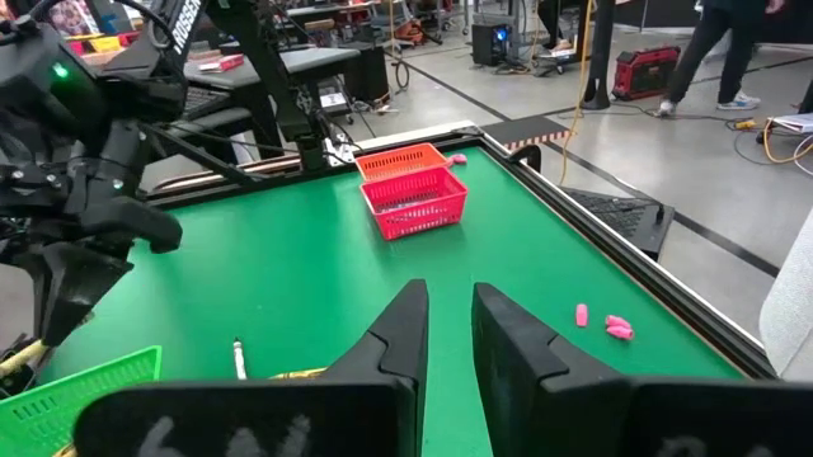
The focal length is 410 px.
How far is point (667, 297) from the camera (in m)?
0.466
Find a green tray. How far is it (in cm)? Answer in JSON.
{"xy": [38, 413], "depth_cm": 39.9}
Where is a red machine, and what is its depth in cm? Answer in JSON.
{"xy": [648, 65], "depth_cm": 334.0}
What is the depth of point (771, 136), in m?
2.622
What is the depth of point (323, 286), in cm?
56.1
